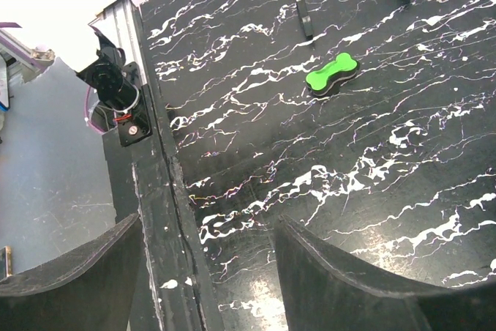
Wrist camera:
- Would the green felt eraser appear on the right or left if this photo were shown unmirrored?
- right
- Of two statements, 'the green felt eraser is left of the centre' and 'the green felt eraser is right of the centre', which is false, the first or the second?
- the first
